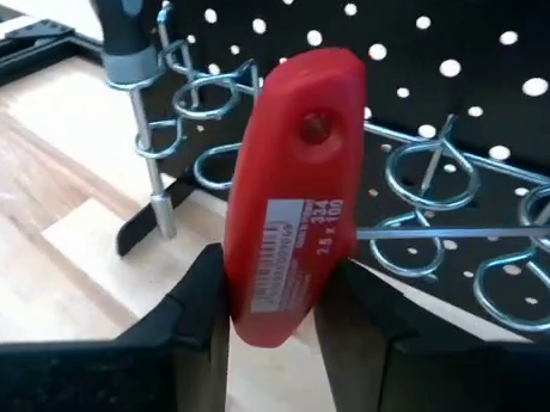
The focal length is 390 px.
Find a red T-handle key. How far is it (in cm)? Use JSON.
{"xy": [288, 234], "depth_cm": 7.9}
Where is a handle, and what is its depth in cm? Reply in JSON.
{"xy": [129, 54], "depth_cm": 15.2}
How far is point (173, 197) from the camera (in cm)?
27.3
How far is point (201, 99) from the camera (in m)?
0.202
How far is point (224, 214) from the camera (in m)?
0.276
